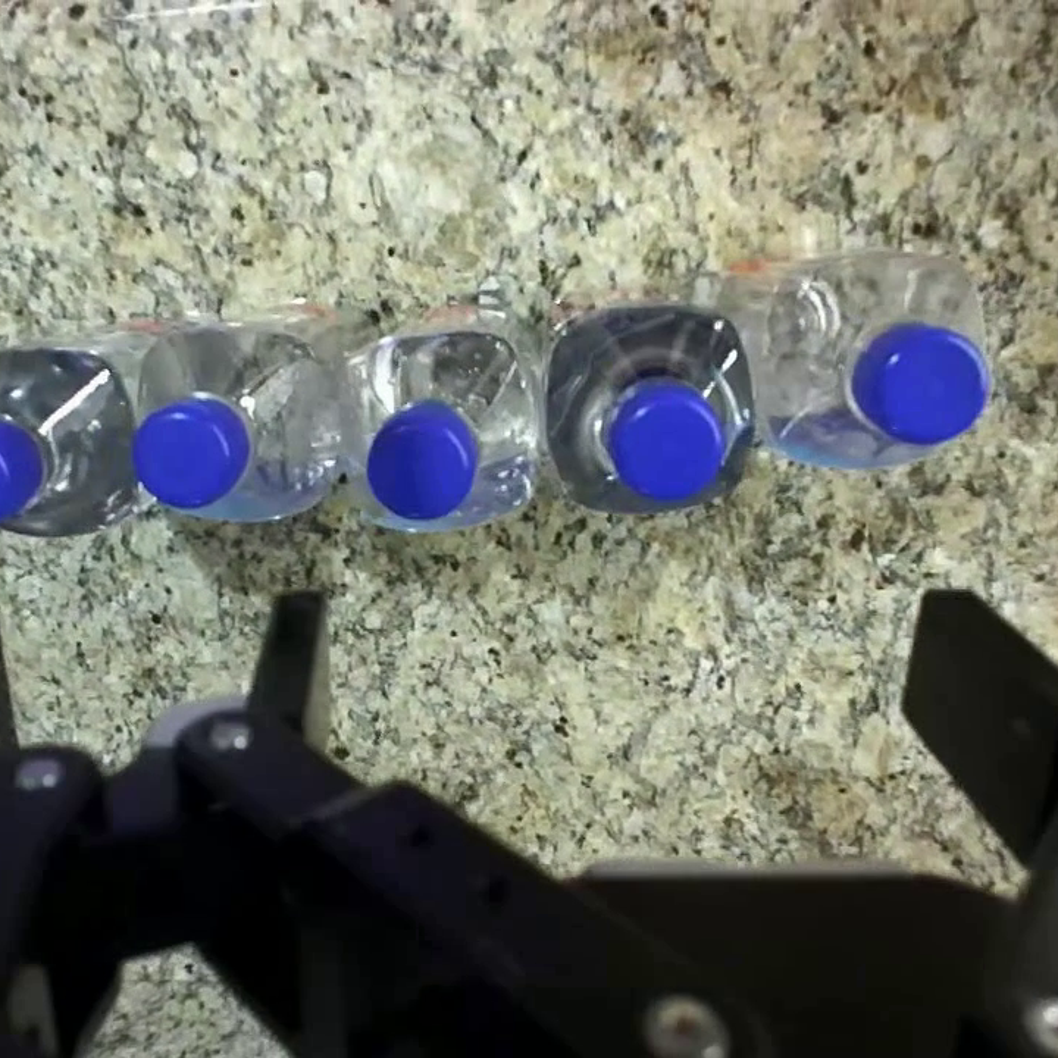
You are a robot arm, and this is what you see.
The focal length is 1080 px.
Operator: Is a finger opening of 22 millimeters too small for the blue cap at pixel (x=919, y=379)?
Robot: yes
Operator: Keeping the bottle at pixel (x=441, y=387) where it is, which way must the blue cap at pixel (x=919, y=379) be moved to reach it, right or left?
Robot: left
